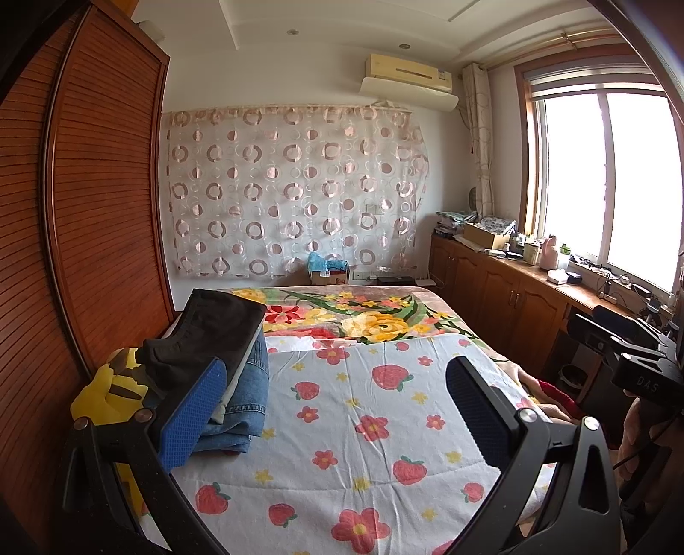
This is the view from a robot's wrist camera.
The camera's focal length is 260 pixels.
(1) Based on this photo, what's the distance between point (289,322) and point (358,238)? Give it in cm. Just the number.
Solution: 118.0
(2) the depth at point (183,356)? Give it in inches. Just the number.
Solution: 11.5
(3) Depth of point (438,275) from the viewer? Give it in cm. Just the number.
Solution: 219.3
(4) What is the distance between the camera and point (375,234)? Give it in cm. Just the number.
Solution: 215.1
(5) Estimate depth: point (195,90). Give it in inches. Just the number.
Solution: 57.2
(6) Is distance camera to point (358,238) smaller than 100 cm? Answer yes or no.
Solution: No.
